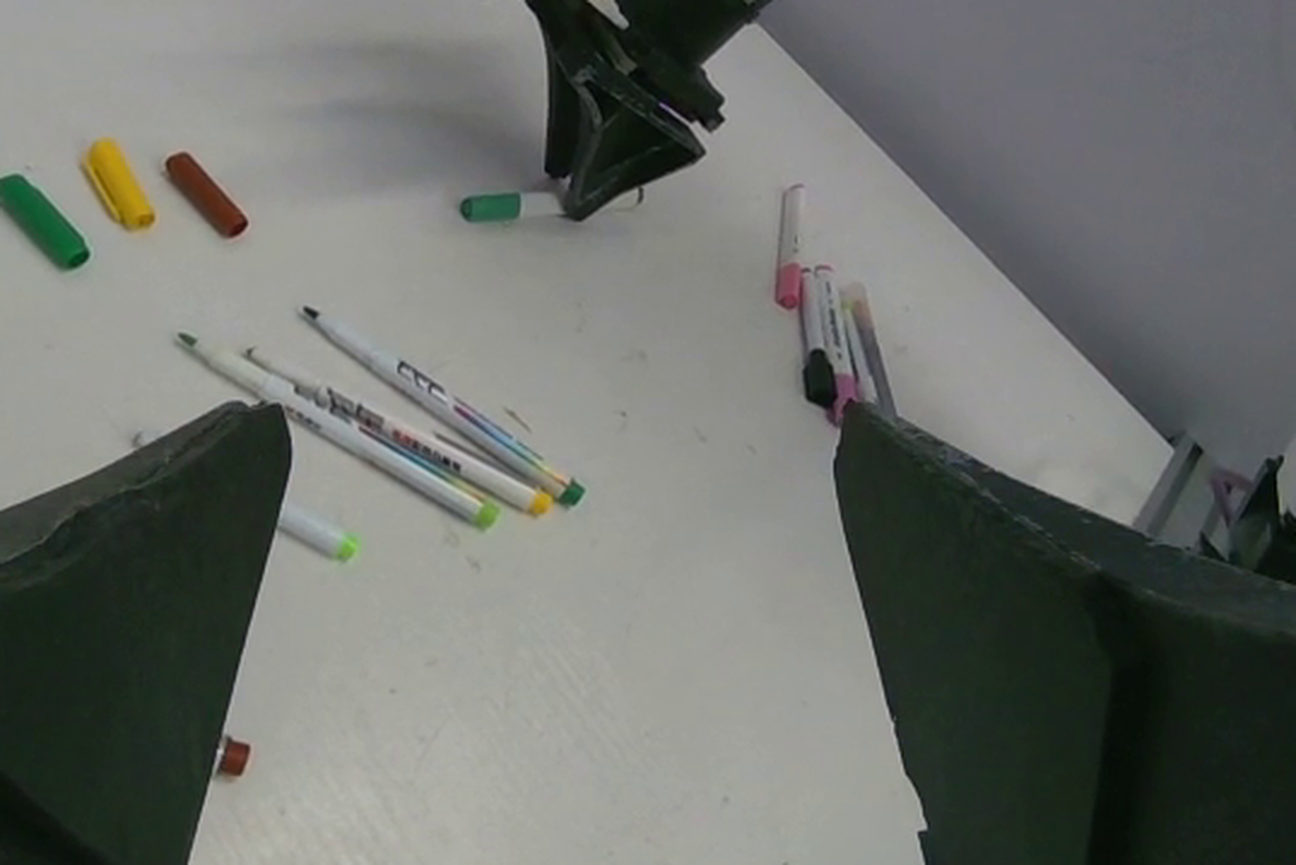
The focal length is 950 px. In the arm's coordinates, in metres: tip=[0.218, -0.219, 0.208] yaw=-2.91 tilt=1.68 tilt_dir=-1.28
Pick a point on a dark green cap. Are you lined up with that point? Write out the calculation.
Dark green cap: pixel (32, 210)
Going straight down, the gripper lands at: (253, 800)
Offset right in the picture ≈ -0.131 m
Offset up in the picture ≈ 0.176 m
Picture right, in the arm's axes = (cos(yaw), sin(yaw)) = (cos(-2.91), sin(-2.91)) = (-0.973, -0.230)
Picture up, in the arm's axes = (-sin(yaw), cos(yaw)) = (0.230, -0.973)
Move = offset right · picture right + offset up · picture up = -0.131 · (-0.973, -0.230) + 0.176 · (0.230, -0.973) = (0.168, -0.141) m
Target = tip + move = (0.218, -0.219) + (0.168, -0.141) = (0.386, -0.360) m
Distance to move = √(0.168² + (-0.141)²) = 0.219 m
Lined up (within 0.02 m)? 0.219 ≥ 0.02, so no
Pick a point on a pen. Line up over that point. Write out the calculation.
Pen: pixel (396, 372)
Going straight down, the gripper lands at: (253, 800)
Offset right in the picture ≈ 0.014 m
Offset up in the picture ≈ 0.161 m
Picture right, in the arm's axes = (cos(yaw), sin(yaw)) = (cos(-2.91), sin(-2.91)) = (-0.973, -0.230)
Picture up, in the arm's axes = (-sin(yaw), cos(yaw)) = (0.230, -0.973)
Move = offset right · picture right + offset up · picture up = 0.014 · (-0.973, -0.230) + 0.161 · (0.230, -0.973) = (0.023, -0.160) m
Target = tip + move = (0.218, -0.219) + (0.023, -0.160) = (0.241, -0.379) m
Distance to move = √(0.023² + (-0.160)²) = 0.162 m
Lined up before the move (within 0.02 m)? 0.162 ≥ 0.02, so no
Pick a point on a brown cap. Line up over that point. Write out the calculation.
Brown cap: pixel (181, 167)
Going straight down, the gripper lands at: (253, 800)
Offset right in the picture ≈ -0.092 m
Offset up in the picture ≈ 0.227 m
Picture right, in the arm's axes = (cos(yaw), sin(yaw)) = (cos(-2.91), sin(-2.91)) = (-0.973, -0.230)
Picture up, in the arm's axes = (-sin(yaw), cos(yaw)) = (0.230, -0.973)
Move = offset right · picture right + offset up · picture up = -0.092 · (-0.973, -0.230) + 0.227 · (0.230, -0.973) = (0.142, -0.200) m
Target = tip + move = (0.218, -0.219) + (0.142, -0.200) = (0.360, -0.419) m
Distance to move = √(0.142² + (-0.200)²) = 0.245 m
Lined up before the move (within 0.02 m)? 0.245 ≥ 0.02, so no
